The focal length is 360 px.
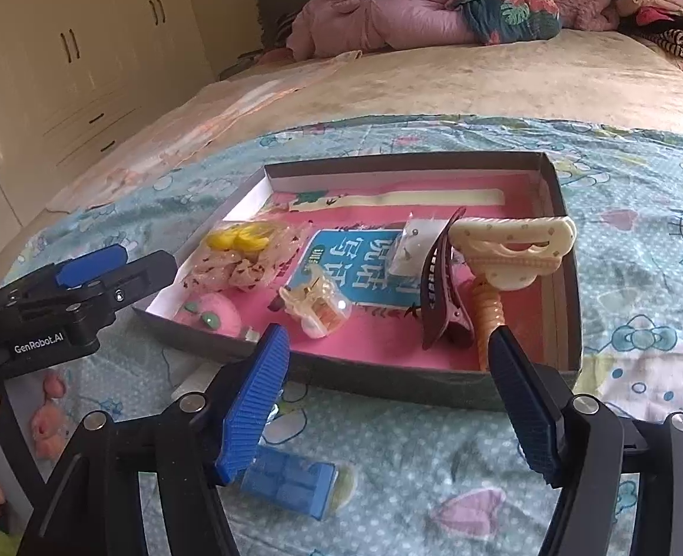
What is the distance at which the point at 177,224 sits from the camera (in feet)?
1.39

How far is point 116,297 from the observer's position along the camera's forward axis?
5.75 inches

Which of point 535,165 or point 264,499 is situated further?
point 535,165

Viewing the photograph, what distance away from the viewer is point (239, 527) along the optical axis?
158mm

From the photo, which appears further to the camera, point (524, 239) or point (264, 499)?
point (524, 239)

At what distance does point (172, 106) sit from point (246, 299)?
2.68m

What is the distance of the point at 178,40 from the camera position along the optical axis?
2.16 metres

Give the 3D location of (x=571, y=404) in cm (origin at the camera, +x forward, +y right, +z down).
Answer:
(6.9, 5.3, 3.2)

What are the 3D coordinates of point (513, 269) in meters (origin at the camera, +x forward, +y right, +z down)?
(0.190, 0.098, -0.004)

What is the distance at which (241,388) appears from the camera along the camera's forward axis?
0.09 metres

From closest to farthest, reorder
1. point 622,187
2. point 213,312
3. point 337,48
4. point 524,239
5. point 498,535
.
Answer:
point 498,535 → point 524,239 → point 213,312 → point 622,187 → point 337,48

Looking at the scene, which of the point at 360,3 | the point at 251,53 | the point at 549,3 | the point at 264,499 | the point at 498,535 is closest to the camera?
the point at 498,535

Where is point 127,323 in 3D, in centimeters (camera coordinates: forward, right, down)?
(29.9, -20.4, 4.7)

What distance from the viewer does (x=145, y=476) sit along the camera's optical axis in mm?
190

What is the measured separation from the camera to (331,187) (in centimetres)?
38.1

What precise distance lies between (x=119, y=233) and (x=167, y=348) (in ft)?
1.03

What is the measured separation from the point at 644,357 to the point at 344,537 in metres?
0.19

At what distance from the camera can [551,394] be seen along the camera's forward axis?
0.247 feet

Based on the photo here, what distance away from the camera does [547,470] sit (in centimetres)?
6.3

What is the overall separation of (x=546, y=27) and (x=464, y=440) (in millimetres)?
1225

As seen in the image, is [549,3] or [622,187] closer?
[622,187]

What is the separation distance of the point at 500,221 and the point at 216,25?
3007mm

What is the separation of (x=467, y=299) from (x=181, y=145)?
753 millimetres
